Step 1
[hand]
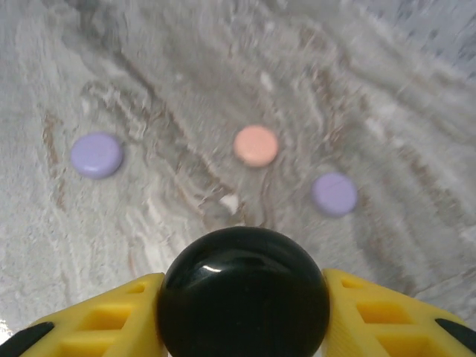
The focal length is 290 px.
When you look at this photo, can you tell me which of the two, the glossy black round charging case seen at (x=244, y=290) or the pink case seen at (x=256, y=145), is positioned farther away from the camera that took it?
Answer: The pink case.
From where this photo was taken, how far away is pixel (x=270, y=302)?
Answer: 0.072m.
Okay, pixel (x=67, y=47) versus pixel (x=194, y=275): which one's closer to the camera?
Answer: Pixel (x=194, y=275).
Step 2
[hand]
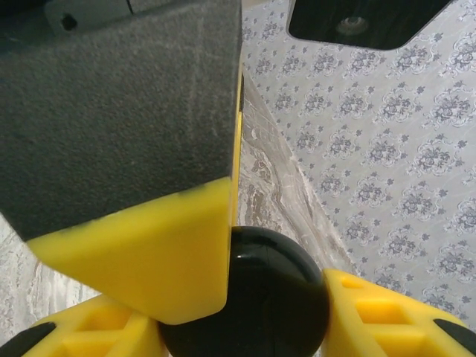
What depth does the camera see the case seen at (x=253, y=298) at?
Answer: 0.072m.
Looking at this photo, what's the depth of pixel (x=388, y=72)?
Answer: 0.549m.
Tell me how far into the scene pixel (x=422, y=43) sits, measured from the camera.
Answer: 0.509m.
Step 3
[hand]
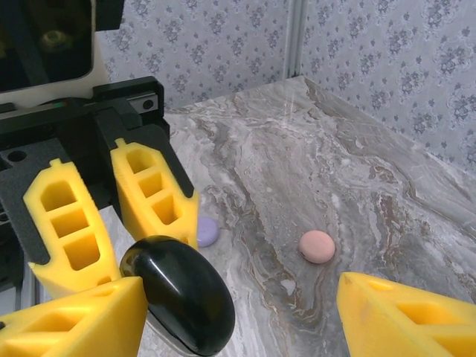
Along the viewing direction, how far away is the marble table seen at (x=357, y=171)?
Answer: 0.544m.
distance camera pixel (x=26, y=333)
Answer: 0.061m.
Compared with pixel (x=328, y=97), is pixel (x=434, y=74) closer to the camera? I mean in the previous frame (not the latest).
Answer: Yes.
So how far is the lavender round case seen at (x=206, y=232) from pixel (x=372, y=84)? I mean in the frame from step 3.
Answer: 0.532m.
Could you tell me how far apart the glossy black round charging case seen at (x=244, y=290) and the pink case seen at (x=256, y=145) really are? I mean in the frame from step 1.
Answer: 0.257m.
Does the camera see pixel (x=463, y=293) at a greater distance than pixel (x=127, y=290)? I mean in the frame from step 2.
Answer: Yes.
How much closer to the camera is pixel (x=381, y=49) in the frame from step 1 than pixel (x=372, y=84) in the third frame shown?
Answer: 0.227m.
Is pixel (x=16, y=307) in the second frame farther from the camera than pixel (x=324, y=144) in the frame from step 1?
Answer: No.
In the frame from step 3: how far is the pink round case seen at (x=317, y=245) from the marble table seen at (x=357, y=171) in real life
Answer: 0.209m.
